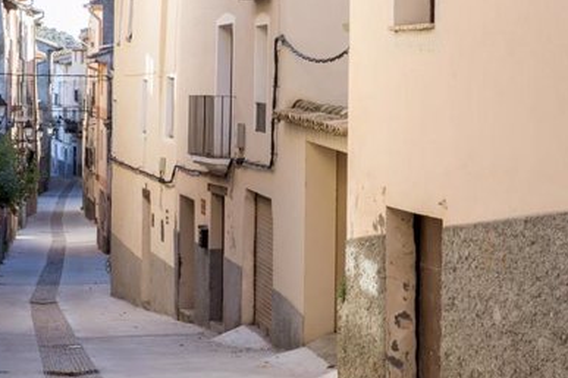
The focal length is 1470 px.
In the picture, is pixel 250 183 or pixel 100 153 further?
pixel 100 153

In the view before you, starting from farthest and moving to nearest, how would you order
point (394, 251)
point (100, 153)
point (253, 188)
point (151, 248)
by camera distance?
point (100, 153), point (151, 248), point (253, 188), point (394, 251)

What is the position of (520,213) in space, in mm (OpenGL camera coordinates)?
(1510, -155, -9372)

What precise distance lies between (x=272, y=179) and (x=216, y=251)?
14.6ft

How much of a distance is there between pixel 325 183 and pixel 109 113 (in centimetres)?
2819

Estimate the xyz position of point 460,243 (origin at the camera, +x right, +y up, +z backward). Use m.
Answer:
(1.23, -0.39, -10.29)

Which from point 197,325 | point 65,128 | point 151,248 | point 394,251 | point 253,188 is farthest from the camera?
point 65,128

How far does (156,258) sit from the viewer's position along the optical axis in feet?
94.3

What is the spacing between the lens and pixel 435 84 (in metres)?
10.7

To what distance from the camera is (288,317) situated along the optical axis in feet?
57.9

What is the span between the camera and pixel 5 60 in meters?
48.4

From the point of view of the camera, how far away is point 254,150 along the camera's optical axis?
65.2 feet

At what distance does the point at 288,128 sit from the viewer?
17.8m

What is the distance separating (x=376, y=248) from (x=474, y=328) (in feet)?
6.32

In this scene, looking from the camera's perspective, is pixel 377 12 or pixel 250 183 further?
pixel 250 183

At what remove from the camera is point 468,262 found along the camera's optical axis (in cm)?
1015

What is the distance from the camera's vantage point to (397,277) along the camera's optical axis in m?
11.7

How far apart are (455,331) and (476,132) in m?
1.44

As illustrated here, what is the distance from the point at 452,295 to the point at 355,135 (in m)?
2.33

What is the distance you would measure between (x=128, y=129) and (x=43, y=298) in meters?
4.19

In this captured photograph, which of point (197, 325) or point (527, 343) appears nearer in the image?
point (527, 343)

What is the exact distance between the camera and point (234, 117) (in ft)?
69.4

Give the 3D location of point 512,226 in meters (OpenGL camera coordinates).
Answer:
(1.48, -0.24, -9.48)
